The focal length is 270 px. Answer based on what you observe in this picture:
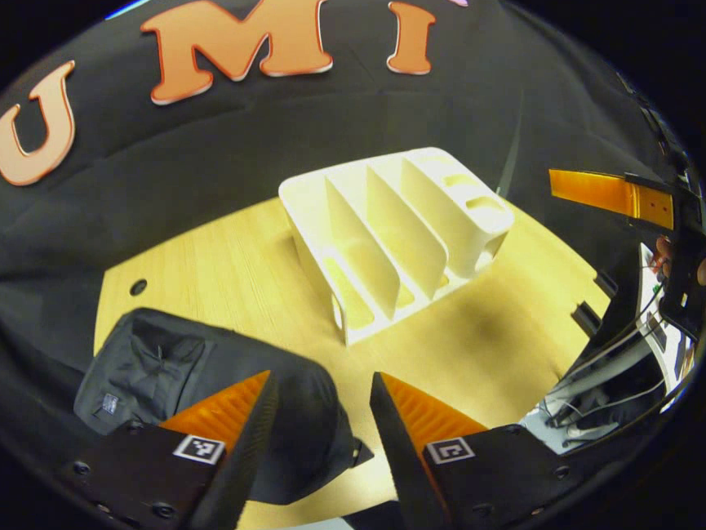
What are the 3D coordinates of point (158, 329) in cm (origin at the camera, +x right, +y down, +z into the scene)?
(-32.0, 12.1, 33.4)

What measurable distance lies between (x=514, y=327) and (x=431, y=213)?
286mm

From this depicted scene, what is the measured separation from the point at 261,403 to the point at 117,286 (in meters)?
0.69

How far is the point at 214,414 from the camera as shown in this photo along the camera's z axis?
0.08 m

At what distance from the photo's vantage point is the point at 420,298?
0.45 m

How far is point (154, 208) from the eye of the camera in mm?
484

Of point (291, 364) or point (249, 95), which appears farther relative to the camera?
point (249, 95)

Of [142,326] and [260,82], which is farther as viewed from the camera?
[260,82]

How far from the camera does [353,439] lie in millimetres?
272

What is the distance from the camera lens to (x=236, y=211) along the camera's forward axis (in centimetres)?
64.0

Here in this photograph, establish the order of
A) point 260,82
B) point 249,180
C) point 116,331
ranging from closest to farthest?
point 116,331 → point 260,82 → point 249,180

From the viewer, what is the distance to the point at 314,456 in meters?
0.23

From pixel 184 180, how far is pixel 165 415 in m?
0.54

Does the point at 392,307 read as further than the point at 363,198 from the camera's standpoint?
No

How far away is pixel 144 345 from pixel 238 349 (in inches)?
6.67

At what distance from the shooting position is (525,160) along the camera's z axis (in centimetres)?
79.3

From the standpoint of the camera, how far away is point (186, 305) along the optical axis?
17.50 inches

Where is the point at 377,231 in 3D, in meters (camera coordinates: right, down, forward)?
(0.050, -0.076, 0.518)

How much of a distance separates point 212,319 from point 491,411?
0.52 meters

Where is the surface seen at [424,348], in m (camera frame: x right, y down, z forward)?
(0.118, 0.148, 0.387)

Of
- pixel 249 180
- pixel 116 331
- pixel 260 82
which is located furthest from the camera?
pixel 249 180

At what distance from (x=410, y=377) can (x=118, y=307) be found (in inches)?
26.13

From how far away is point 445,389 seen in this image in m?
0.34
